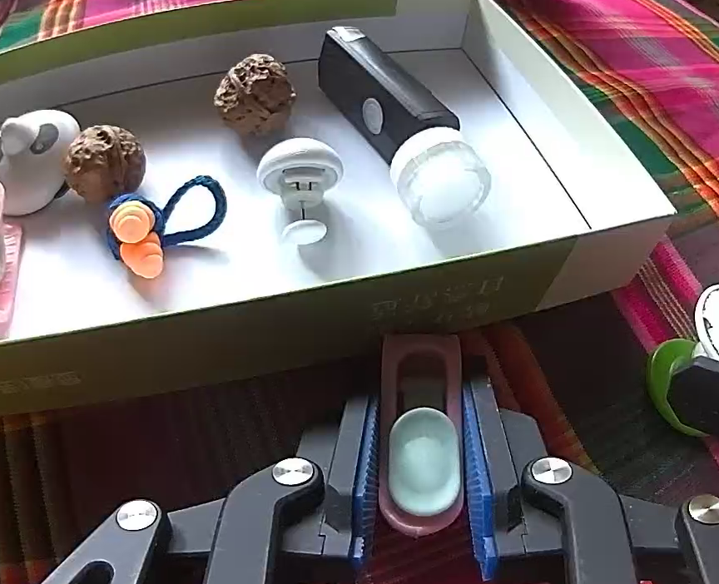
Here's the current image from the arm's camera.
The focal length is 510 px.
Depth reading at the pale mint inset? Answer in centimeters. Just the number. 10.4
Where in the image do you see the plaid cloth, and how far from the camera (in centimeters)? x=711, y=110, 21.8 centimeters
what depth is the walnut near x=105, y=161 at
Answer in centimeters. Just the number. 14.4
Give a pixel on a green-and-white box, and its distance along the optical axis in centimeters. x=220, y=343, 11.1 centimeters
